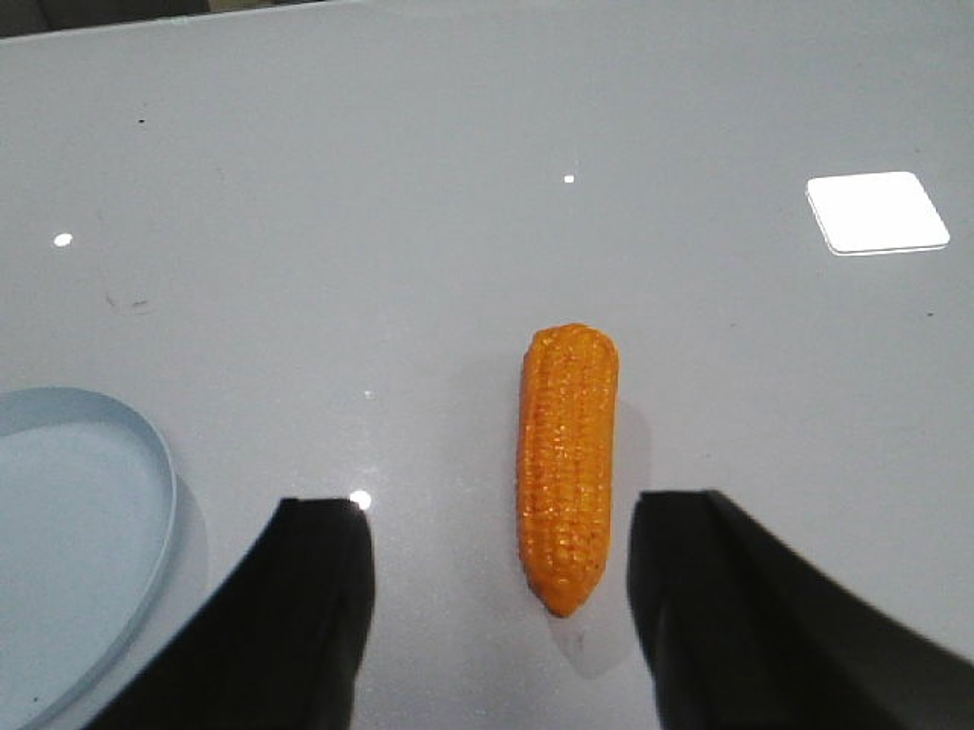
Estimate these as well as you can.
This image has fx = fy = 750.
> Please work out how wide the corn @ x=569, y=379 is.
39 millimeters
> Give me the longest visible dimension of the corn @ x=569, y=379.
133 millimeters
